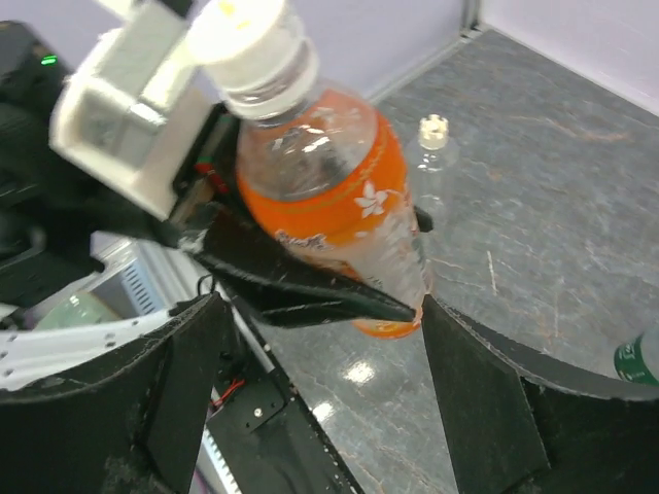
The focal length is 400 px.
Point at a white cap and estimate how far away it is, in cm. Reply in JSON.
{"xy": [248, 35], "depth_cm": 10.1}
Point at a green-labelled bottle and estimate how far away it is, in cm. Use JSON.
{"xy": [640, 360], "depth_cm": 38.6}
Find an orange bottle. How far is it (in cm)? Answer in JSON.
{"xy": [330, 175], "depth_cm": 13.3}
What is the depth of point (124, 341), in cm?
40.8
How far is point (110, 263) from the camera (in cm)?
68.5
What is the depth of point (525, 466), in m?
0.072
